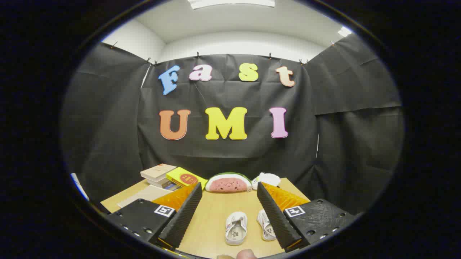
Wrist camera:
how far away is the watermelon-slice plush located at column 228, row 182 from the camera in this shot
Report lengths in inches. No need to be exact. I'd say 25 inches.
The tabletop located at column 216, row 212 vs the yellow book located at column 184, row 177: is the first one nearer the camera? Yep
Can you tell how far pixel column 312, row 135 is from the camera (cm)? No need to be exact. Looks like 94 centimeters.
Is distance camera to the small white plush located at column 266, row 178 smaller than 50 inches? Yep
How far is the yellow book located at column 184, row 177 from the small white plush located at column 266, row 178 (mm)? About 539 millimeters.
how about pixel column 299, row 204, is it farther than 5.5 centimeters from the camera Yep
